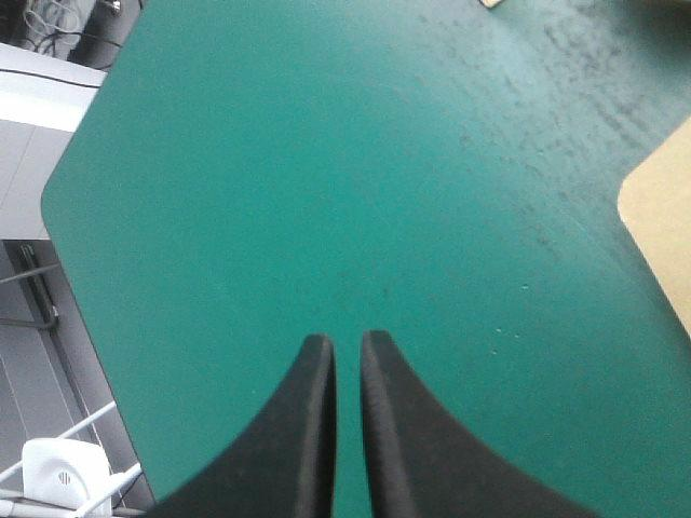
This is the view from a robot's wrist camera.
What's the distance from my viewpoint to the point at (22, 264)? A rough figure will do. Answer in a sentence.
The distance between the lens and the point at (22, 264) is 2076 mm.
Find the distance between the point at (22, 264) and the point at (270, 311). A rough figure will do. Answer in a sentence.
Measured in 3D, the distance from the point at (22, 264) to the point at (270, 311) is 2040 mm.
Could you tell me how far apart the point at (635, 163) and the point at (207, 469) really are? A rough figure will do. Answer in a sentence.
A string stretched from the point at (635, 163) to the point at (207, 469) would measure 262 mm.
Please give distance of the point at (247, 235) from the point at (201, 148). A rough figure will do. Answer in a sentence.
Measured point to point, the point at (247, 235) and the point at (201, 148) are 92 mm apart.
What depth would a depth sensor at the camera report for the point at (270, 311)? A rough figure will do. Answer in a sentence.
The distance from the camera to the point at (270, 311) comes out to 408 mm.
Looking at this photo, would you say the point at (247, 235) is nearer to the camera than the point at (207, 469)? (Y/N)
N.
